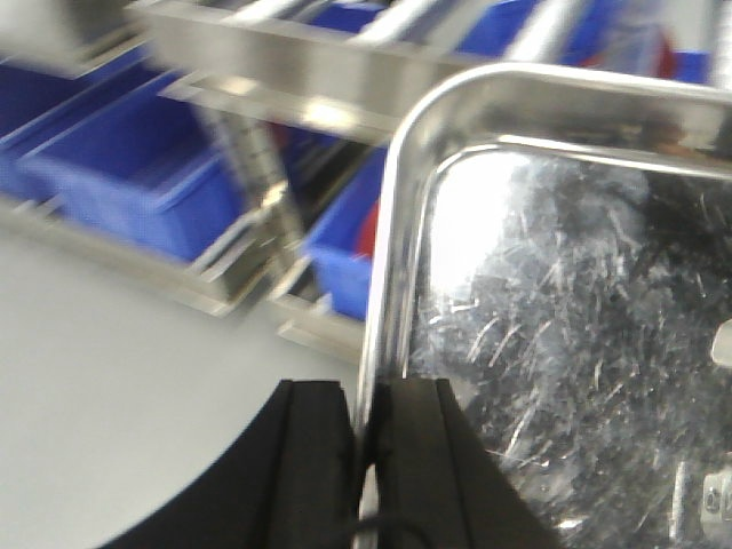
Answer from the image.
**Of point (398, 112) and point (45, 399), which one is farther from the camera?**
point (45, 399)

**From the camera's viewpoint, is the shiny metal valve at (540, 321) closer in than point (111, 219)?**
I'd need a view that shows the shiny metal valve, and this one doesn't.

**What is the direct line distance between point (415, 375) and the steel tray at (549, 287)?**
1.9 inches

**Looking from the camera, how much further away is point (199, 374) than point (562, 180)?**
40.0 inches

